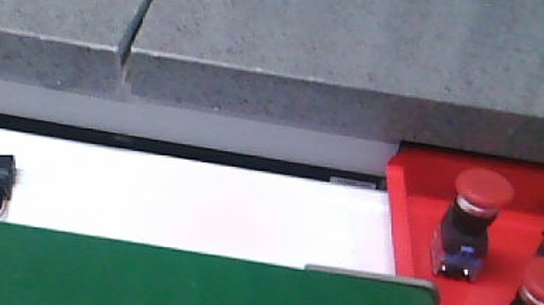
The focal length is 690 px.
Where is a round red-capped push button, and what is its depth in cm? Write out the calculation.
Location: (486, 189)
Opposite edges: (457, 175), (509, 201)
Size in pixels = √((509 - 457)² + (201 - 175)²) = 58 px
True size ≈ 3.6 cm
Depth = focal length · true size / size in pixels = 690 · 3.6 / 58 = 42.8 cm
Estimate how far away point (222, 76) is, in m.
0.52
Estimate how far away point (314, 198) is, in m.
0.56
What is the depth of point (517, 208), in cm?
56.4
